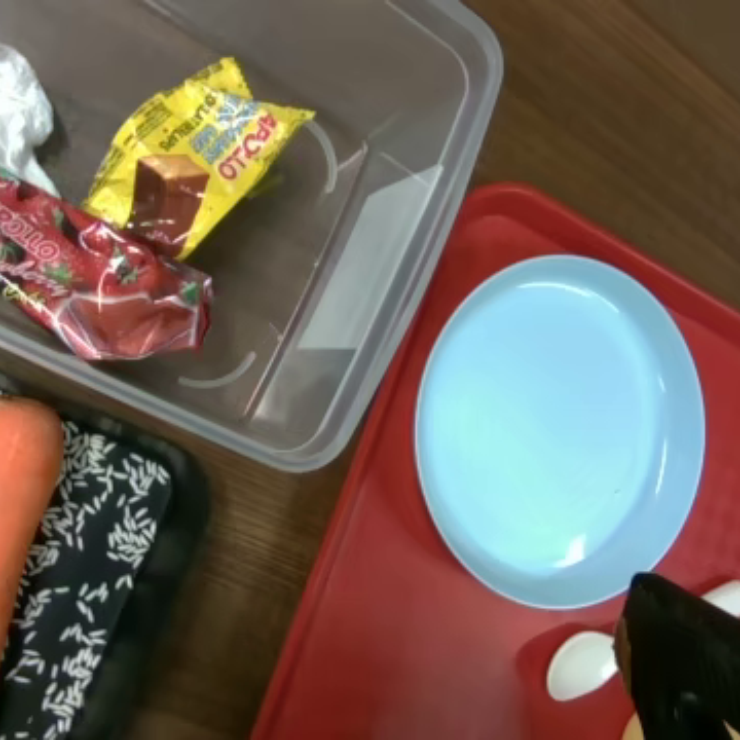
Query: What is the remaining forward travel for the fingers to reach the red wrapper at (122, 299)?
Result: About 6.9 in
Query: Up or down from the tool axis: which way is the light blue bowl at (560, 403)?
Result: Down
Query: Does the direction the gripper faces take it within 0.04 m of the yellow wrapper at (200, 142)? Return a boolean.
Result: False
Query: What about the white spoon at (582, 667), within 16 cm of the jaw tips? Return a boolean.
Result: False
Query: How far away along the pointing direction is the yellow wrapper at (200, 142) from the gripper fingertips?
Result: About 8.6 in
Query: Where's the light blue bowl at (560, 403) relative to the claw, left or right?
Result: Right
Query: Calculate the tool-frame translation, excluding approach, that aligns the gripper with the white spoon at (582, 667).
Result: Right: 6.0 in / down: 9.0 in
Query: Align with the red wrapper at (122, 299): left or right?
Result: Left
